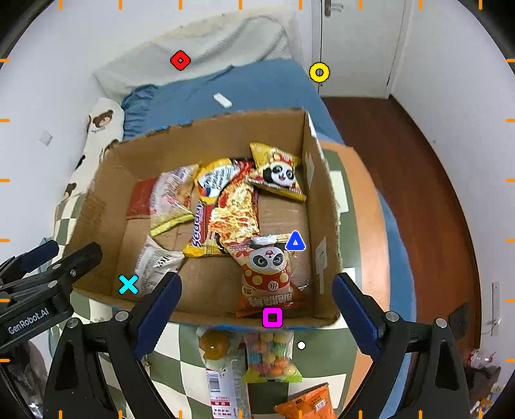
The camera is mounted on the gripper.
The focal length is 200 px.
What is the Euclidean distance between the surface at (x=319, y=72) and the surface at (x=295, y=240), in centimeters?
The Euclidean distance from the surface at (x=319, y=72) to the surface at (x=295, y=240) measures 166.7 cm.

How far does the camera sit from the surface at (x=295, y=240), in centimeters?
The distance between the lens and the surface at (x=295, y=240) is 21.0 cm.

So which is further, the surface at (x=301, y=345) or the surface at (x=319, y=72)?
Of the surface at (x=301, y=345) and the surface at (x=319, y=72), the one with the larger depth is the surface at (x=319, y=72).

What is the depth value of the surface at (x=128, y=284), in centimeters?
The surface at (x=128, y=284) is at a depth of 25.4 cm.

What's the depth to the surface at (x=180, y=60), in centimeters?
Relative to the camera, the surface at (x=180, y=60) sits at a depth of 96.9 cm.

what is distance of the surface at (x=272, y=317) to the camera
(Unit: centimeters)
From the lens, the surface at (x=272, y=317) is about 20.7 cm away.

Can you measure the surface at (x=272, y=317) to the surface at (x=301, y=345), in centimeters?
A string stretched from the surface at (x=272, y=317) to the surface at (x=301, y=345) would measure 5.3 cm.

